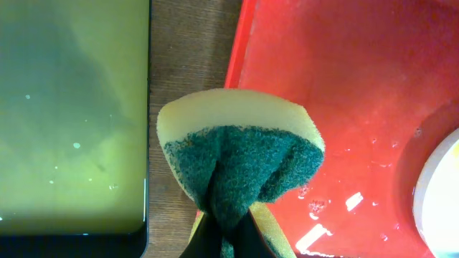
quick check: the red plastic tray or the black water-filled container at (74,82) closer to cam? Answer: The black water-filled container.
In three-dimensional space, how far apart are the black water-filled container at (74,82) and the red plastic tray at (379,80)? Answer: 27 cm.
